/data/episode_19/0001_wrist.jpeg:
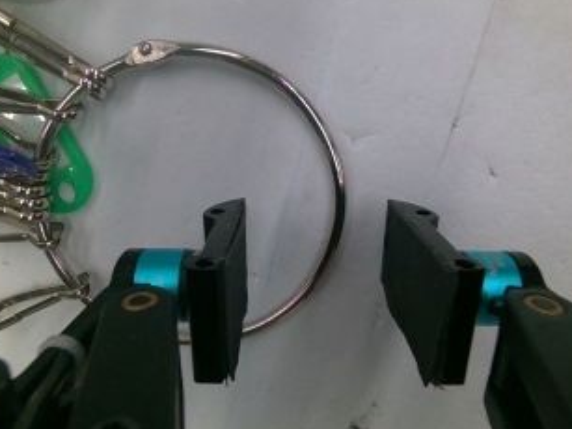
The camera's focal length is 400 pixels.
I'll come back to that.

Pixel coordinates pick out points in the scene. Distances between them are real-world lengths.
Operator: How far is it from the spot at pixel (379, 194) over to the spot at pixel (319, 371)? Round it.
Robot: approx. 6 centimeters
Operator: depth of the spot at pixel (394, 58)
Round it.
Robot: approx. 10 centimeters
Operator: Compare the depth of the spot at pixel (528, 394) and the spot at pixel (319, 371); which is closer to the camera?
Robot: the spot at pixel (528, 394)
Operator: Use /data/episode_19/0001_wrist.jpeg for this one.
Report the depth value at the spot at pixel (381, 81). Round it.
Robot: approx. 10 centimeters
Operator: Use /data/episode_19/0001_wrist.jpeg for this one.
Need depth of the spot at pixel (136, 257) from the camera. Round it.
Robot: approx. 8 centimeters
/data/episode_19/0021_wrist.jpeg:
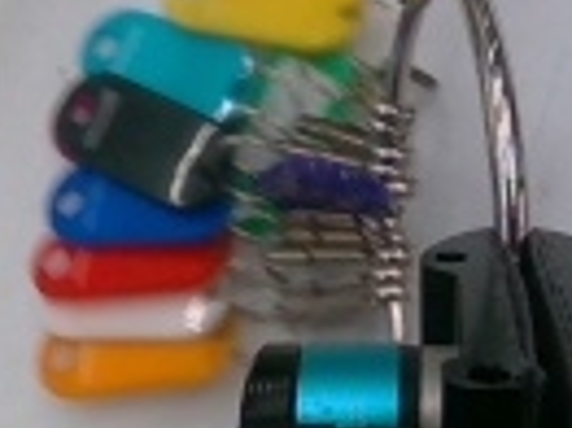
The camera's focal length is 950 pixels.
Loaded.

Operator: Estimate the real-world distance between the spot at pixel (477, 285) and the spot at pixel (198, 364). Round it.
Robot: approx. 12 centimeters
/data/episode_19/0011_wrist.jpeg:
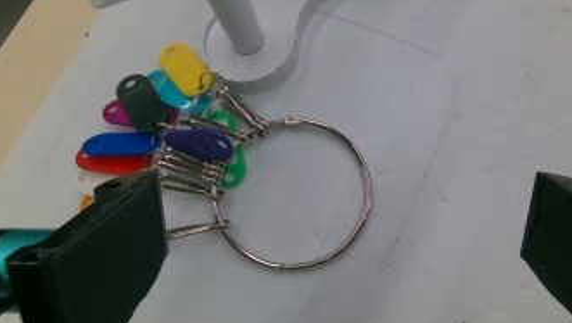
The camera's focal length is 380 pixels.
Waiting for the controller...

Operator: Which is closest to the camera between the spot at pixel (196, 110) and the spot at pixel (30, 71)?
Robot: the spot at pixel (196, 110)
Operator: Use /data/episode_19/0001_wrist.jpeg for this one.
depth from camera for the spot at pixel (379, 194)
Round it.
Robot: approx. 11 centimeters
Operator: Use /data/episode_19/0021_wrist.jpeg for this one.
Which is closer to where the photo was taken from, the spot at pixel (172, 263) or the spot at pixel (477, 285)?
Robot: the spot at pixel (477, 285)
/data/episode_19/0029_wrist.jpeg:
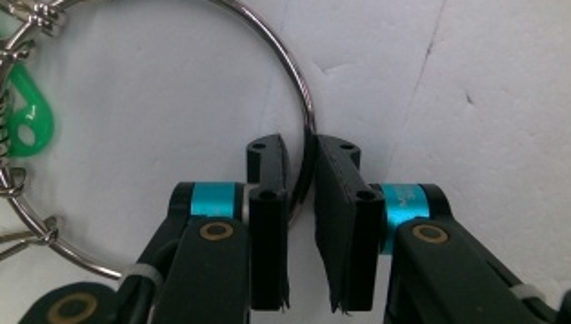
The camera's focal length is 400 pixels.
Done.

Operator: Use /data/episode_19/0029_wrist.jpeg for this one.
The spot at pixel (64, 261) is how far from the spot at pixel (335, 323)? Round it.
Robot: approx. 8 centimeters
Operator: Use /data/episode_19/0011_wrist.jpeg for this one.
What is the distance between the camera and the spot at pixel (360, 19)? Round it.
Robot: approx. 23 centimeters
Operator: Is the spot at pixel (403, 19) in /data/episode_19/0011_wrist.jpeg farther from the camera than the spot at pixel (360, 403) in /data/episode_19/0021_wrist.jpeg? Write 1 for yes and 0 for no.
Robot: 1
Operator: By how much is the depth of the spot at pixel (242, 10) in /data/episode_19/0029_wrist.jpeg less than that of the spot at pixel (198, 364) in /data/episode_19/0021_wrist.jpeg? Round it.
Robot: 12 centimeters
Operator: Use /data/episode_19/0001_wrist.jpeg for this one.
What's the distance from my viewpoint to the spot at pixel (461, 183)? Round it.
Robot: approx. 11 centimeters
